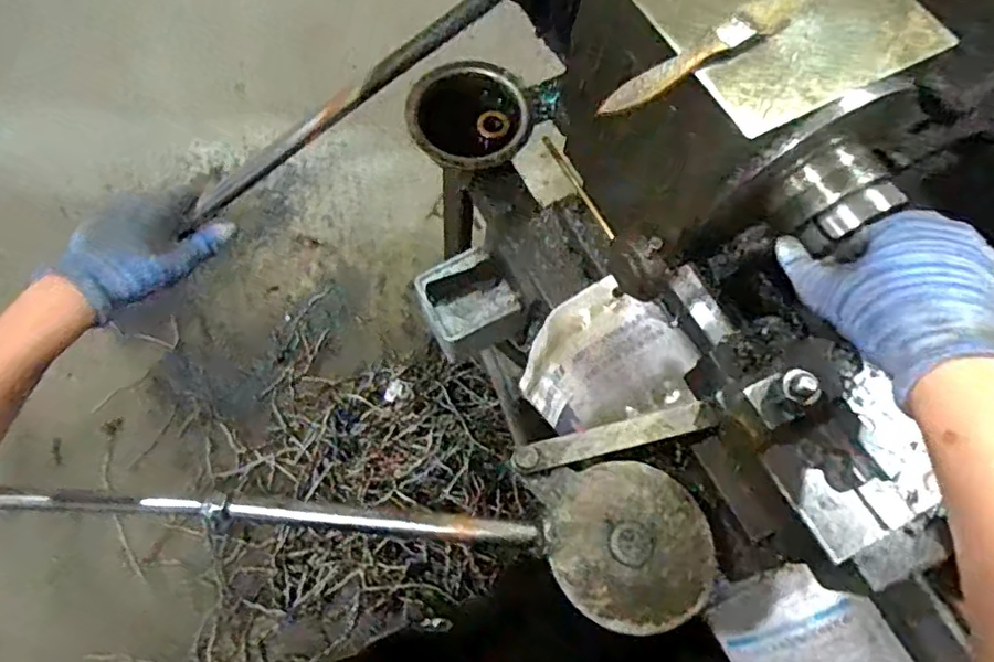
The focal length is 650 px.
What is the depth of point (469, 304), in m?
0.697
